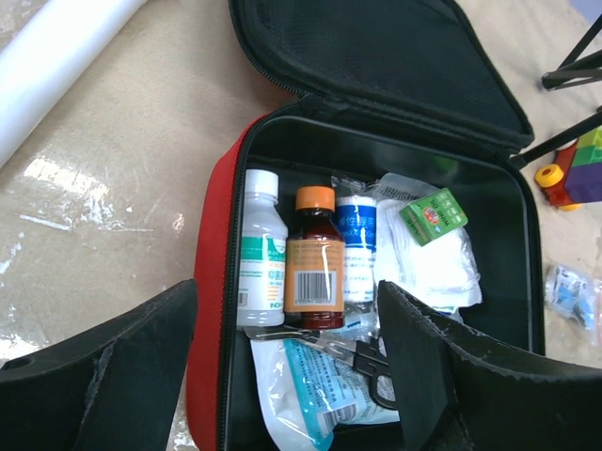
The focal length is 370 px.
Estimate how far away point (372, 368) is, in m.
0.277
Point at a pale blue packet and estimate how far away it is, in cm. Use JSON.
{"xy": [315, 385], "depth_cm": 25.7}
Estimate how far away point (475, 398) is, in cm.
6.7
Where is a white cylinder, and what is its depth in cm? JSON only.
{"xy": [57, 66], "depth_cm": 20.5}
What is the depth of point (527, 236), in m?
0.297
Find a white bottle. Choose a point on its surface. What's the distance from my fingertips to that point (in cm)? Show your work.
Where the fingertips would meet: at (286, 289), depth ~ 14.8 cm
White bottle: at (261, 254), depth ~ 22.6 cm
Ahead = object depth - fingertip depth = 22.6 - 14.8 = 7.8 cm
Right of the fingertips ~ -2.0 cm
Down from the fingertips ~ -0.9 cm
Distance = sqrt(ahead**2 + right**2 + down**2) = sqrt(7.8**2 + (-2.0)**2 + (-0.9)**2) = 8.1 cm
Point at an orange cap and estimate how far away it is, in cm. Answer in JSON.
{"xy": [315, 198], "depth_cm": 26.1}
